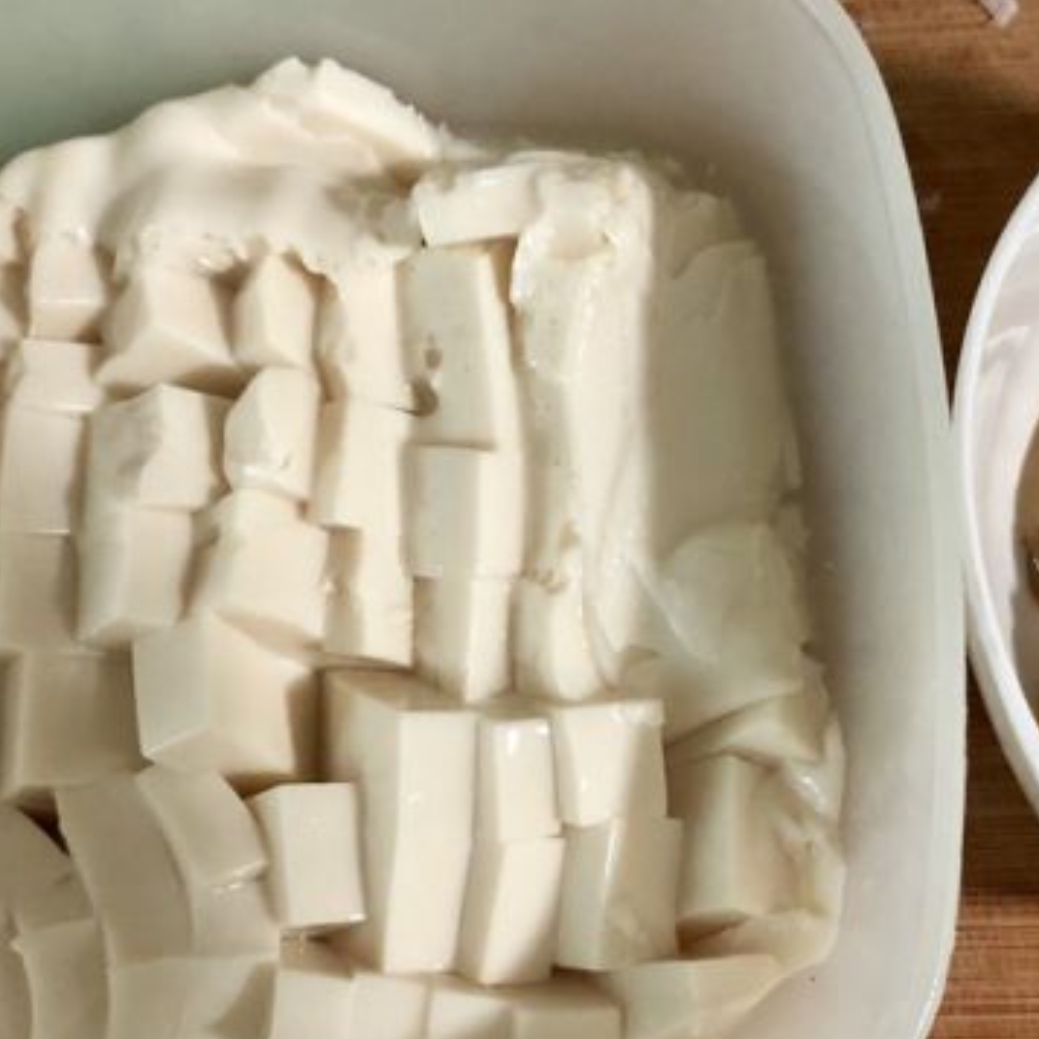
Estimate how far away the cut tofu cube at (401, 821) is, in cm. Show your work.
Endpoints: (401, 672), (401, 975)
Actual size: about 3.6 cm
Size in the image = 975 - 672 = 303 px
Focal length: about 1800 px
Depth = focal length * actual size / size in the image = 1800 * 3.6 / 303 = 21.4 cm
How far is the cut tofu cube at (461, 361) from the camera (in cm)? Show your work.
Endpoints: (447, 248), (471, 447)
Actual size: about 2.6 cm
Size in the image = sqrt((471 - 447)^2 + (447 - 248)^2) = 200 px
Depth = focal length * actual size / size in the image = 1800 * 2.6 / 200 = 23.4 cm
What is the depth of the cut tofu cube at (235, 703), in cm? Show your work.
Endpoints: (134, 703), (316, 703)
Actual size: about 2.1 cm
Size in the image = 316 - 134 = 182 px
Depth = focal length * actual size / size in the image = 1800 * 2.1 / 182 = 20.8 cm
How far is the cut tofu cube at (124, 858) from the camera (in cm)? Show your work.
Endpoints: (89, 782), (165, 958)
Actual size: about 2.3 cm
Size in the image = sqrt((165 - 89)^2 + (958 - 782)^2) = 192 px
Depth = focal length * actual size / size in the image = 1800 * 2.3 / 192 = 21.6 cm
